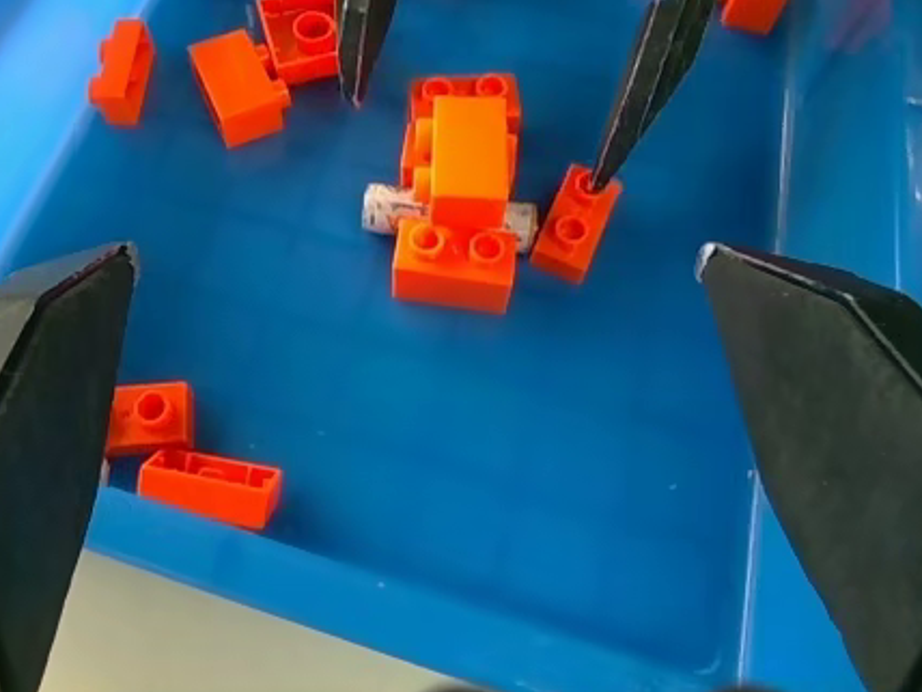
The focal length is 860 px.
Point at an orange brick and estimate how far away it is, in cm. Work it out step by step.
Position in the image: (563, 251)
Endpoints: (555, 274), (590, 188)
Span in pixels = sqrt((590 - 555)^2 + (274 - 188)^2) = 93 px
True span ≈ 2.5 cm
Depth = focal length * true span / span in pixels = 860 * 2.5 / 93 = 23.1 cm
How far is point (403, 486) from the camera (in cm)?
20.1
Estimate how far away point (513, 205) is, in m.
0.22
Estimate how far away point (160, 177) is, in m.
0.25
